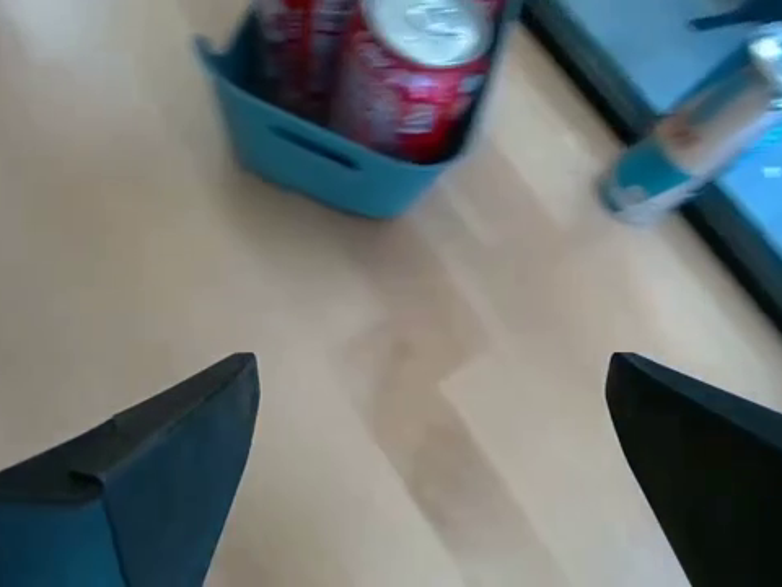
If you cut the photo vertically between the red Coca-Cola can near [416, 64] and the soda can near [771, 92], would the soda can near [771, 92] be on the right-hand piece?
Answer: yes
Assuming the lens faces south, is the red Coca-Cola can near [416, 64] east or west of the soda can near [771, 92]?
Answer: east
